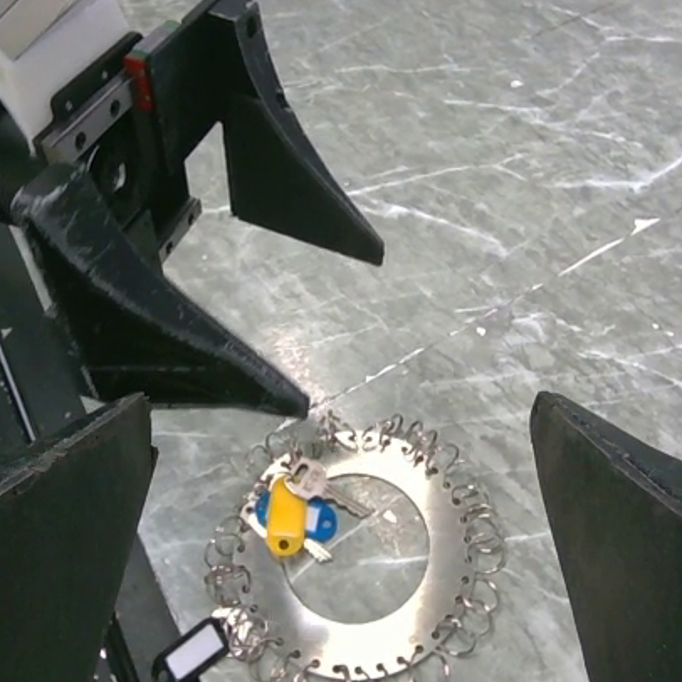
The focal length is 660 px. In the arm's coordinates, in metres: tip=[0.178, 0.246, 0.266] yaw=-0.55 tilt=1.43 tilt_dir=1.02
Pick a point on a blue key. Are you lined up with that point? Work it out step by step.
Blue key: at (320, 513)
Going straight down, the gripper lands at: (368, 604)
Error right in the image ≈ -0.029 m
Error up in the image ≈ 0.050 m
Image right, in the arm's axes = (cos(yaw), sin(yaw)) = (cos(-0.55), sin(-0.55)) = (0.853, -0.523)
Image up, in the arm's axes = (-sin(yaw), cos(yaw)) = (0.523, 0.853)
Move = error right * image right + error up * image up = -0.029 * (0.853, -0.523) + 0.050 * (0.523, 0.853) = (0.001, 0.058) m
Goal = tip + move = (0.178, 0.246) + (0.001, 0.058) = (0.179, 0.304) m
Distance to move = sqrt(0.001^2 + 0.058^2) = 0.058 m
Lined up (within 0.02 m)? 0.058 >= 0.02, so no
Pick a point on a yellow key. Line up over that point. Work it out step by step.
Yellow key: at (286, 529)
Going straight down, the gripper lands at: (368, 604)
Error right in the image ≈ -0.046 m
Error up in the image ≈ 0.037 m
Image right, in the arm's axes = (cos(yaw), sin(yaw)) = (cos(-0.55), sin(-0.55)) = (0.853, -0.523)
Image up, in the arm's axes = (-sin(yaw), cos(yaw)) = (0.523, 0.853)
Move = error right * image right + error up * image up = -0.046 * (0.853, -0.523) + 0.037 * (0.523, 0.853) = (-0.020, 0.056) m
Goal = tip + move = (0.178, 0.246) + (-0.020, 0.056) = (0.158, 0.302) m
Distance to move = sqrt((-0.020)^2 + 0.056^2) = 0.059 m
Lined up before moving (within 0.02 m)? 0.059 >= 0.02, so no
